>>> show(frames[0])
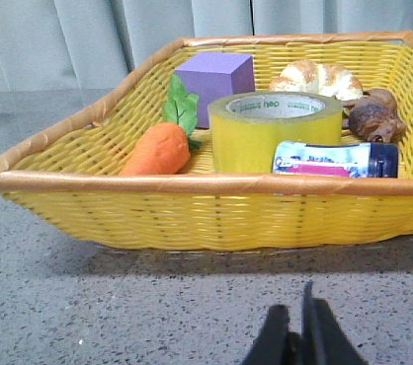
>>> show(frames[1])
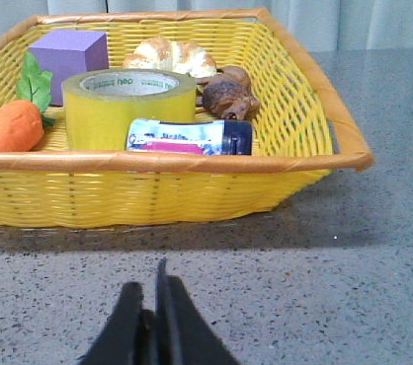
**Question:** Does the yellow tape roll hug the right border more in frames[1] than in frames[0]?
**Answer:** no

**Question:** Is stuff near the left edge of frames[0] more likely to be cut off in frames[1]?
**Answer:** yes

